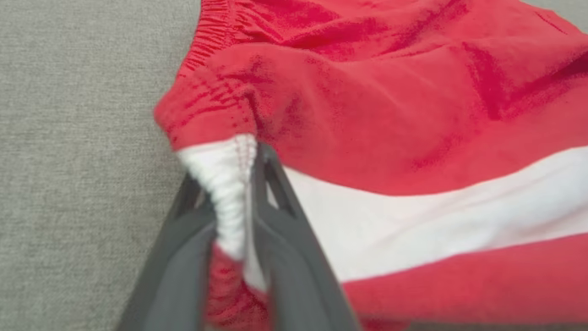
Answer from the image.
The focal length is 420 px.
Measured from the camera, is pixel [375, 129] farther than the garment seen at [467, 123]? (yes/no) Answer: no
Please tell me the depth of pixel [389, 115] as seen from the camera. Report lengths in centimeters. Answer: about 17.2 cm
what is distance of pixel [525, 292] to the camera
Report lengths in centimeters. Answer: about 15.2 cm
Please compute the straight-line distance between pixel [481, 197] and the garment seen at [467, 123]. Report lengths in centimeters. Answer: about 4.3 cm
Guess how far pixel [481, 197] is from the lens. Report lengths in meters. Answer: about 0.170 m
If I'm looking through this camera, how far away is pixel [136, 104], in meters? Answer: about 0.181 m
